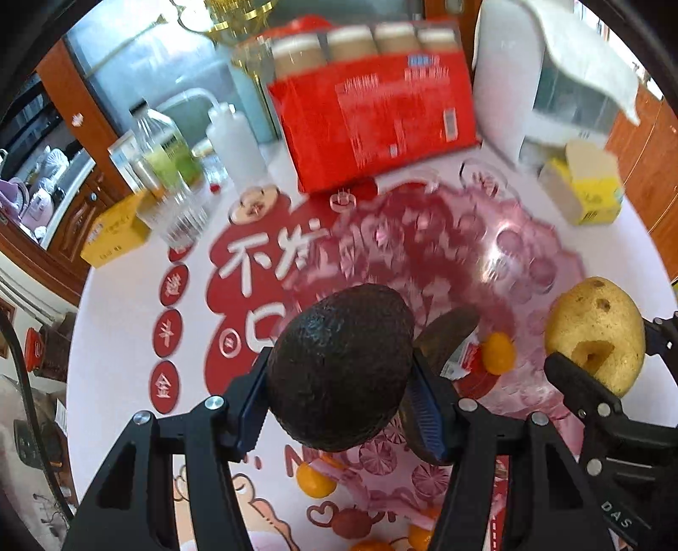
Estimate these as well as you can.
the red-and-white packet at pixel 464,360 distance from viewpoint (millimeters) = 206
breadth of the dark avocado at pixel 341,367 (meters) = 0.053
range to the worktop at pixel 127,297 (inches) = 12.0
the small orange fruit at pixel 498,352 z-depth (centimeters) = 18.0
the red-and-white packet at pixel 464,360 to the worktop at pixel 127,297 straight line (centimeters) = 44.9
